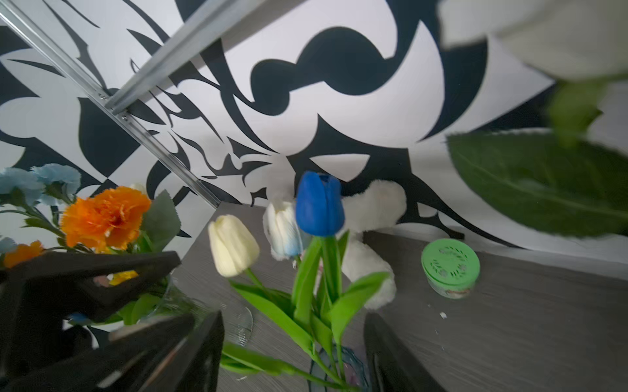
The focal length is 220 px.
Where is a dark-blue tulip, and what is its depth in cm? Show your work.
Location: (319, 211)
Endpoints: (296, 201), (342, 207)
Span in the image = sqrt((342 - 296)^2 + (207 - 201)^2) = 46 px
Real span ≈ 3.2 cm
Distance from the camera = focal length * real span / span in the image = 220 * 3.2 / 46 = 15.3 cm
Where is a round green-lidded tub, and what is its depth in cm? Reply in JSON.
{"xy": [450, 262], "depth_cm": 30.5}
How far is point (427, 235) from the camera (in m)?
0.406
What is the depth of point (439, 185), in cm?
31.9
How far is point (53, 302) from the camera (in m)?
0.137
